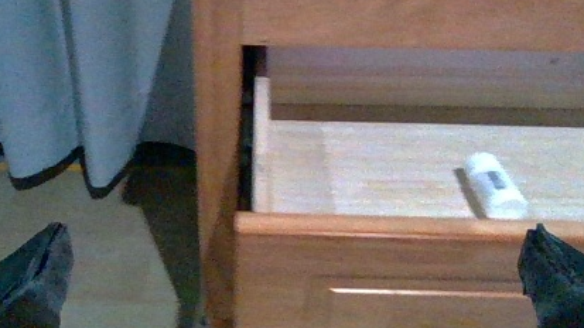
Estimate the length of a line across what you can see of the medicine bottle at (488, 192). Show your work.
Real size ≈ 2.9 cm
Edge pixels: (476, 200), (511, 178)
Size in the image = √((511 - 476)² + (200 - 178)²) = 41 px
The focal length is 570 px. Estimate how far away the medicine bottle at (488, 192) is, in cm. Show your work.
Depth = focal length × real size / size in the image = 570 × 2.9 / 41 = 40.3 cm
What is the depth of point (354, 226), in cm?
29.4
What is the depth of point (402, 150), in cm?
48.6
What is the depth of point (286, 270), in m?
0.307
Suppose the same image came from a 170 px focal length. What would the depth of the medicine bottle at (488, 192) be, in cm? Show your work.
Depth = focal length × real size / size in the image = 170 × 2.9 / 41 = 12.0 cm
